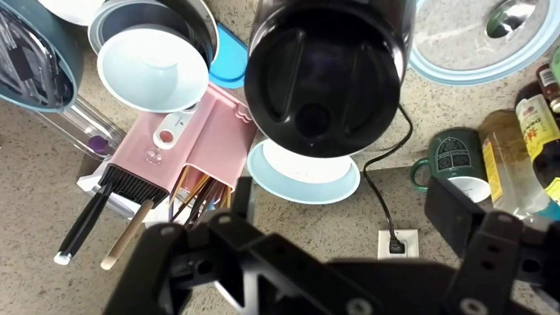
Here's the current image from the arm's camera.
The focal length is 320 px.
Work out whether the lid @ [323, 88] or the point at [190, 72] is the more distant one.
The point at [190, 72]
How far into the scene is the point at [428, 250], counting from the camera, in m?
0.571 metres
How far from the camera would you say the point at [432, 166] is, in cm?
56.3 centimetres
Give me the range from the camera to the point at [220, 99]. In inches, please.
24.1 inches
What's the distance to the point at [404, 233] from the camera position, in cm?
60.3 centimetres
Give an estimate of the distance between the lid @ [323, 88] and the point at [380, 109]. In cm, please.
4.5 centimetres
